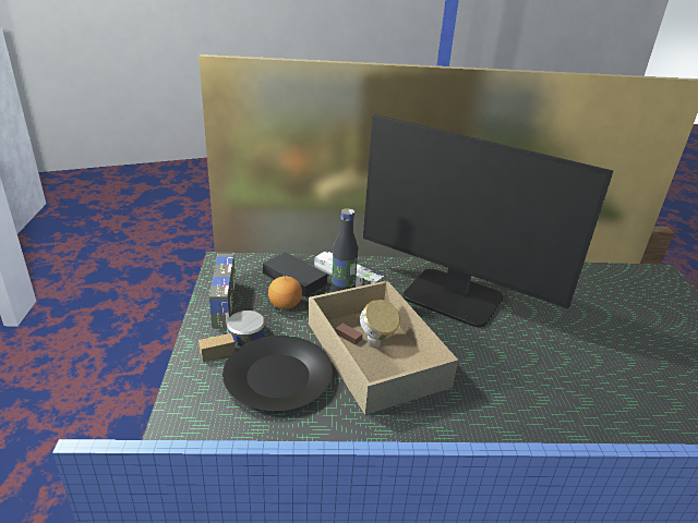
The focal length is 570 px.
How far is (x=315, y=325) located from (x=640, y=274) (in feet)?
3.123

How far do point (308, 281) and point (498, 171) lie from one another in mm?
522

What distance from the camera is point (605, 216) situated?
1.726 meters

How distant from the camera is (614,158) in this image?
5.335ft

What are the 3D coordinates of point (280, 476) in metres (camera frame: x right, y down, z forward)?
(-0.087, 0.273, 0.718)

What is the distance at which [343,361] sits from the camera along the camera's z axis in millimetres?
1141

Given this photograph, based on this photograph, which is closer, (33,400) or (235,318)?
(235,318)

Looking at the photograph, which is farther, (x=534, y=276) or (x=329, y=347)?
(x=534, y=276)

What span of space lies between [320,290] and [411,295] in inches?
9.07

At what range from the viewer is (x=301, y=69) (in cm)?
146.2

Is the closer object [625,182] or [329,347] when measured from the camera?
[329,347]

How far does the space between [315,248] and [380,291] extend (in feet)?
1.492

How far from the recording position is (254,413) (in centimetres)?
107.0

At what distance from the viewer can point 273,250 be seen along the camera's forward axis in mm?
1745

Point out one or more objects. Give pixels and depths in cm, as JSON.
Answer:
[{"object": "can", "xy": [380, 319], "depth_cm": 122.3}, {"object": "bottle", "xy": [345, 254], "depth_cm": 132.5}, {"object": "block", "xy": [349, 333], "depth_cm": 125.6}, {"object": "box", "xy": [298, 270], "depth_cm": 143.9}]

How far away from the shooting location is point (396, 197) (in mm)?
1387

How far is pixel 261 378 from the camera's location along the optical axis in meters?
1.144

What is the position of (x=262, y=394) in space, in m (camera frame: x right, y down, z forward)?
(-0.170, 0.261, 1.106)
